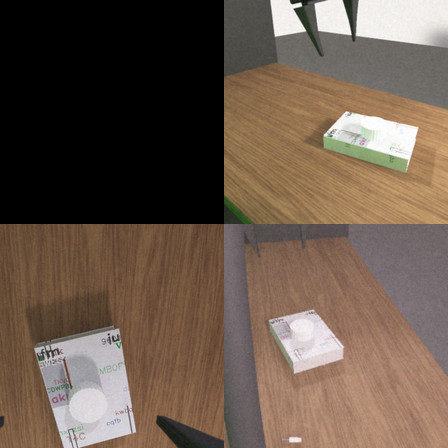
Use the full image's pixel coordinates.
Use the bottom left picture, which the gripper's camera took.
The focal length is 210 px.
The fingertips would draw level with the cap at pixel (87, 402) after a forward move of 16.5 cm.
